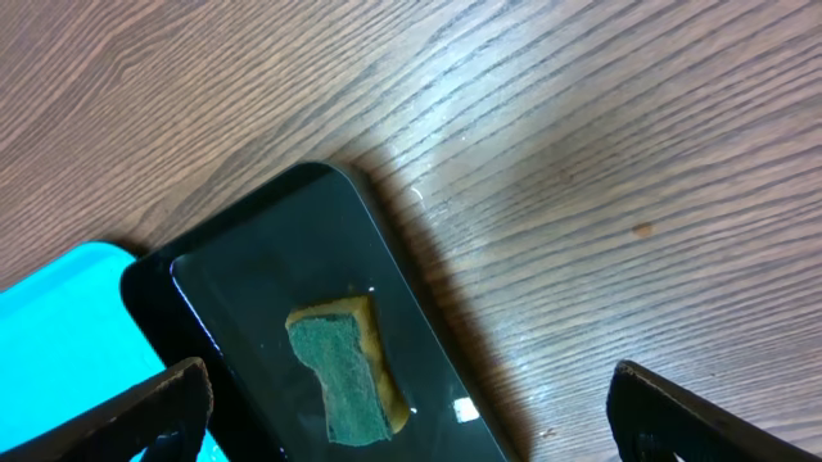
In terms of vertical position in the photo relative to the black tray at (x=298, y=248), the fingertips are further down.
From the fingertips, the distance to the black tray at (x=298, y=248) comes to 188 mm.
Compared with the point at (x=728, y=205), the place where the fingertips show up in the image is lower.
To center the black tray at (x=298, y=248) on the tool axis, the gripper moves 71 mm to the left and 51 mm down.
